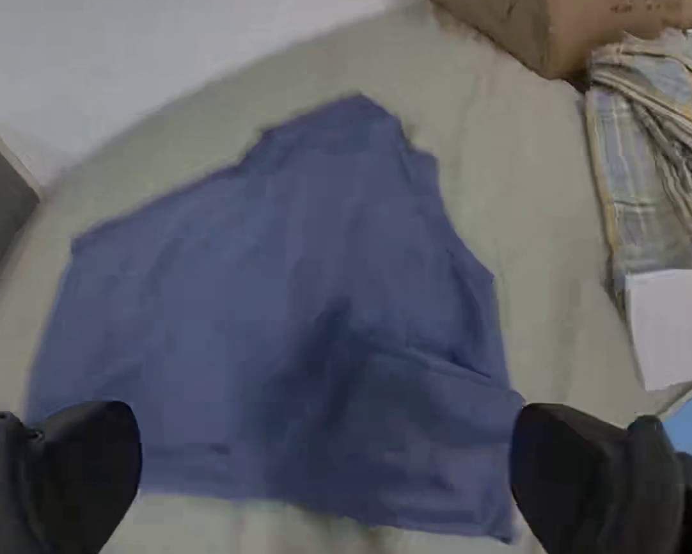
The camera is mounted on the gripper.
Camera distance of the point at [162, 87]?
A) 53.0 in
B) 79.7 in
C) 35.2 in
C
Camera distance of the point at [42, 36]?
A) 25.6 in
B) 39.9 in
A
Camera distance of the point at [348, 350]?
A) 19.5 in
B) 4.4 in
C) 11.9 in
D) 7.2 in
C
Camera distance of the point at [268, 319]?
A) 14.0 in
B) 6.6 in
A
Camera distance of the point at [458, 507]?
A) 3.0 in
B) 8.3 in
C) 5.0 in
B
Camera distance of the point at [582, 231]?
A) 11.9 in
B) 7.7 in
A
